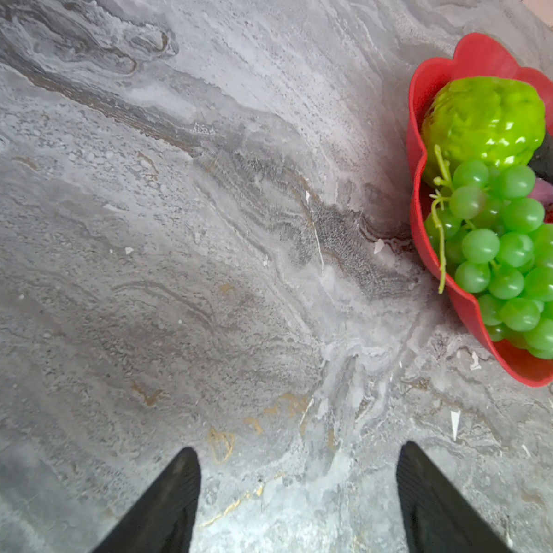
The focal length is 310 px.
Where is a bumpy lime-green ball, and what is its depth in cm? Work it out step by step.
Position in the image: (483, 121)
Edge pixels: (472, 78), (488, 165)
Span in the image = √((488 − 472)² + (165 − 78)²) = 88 px
Physical span ≈ 5.6 cm
Distance = focal length × physical span / span in the image = 310 × 5.6 / 88 = 19.7 cm
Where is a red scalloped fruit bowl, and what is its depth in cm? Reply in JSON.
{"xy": [483, 58], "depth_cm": 24.2}
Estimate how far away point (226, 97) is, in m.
0.194
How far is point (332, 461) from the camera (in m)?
0.181
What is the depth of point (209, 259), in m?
0.172
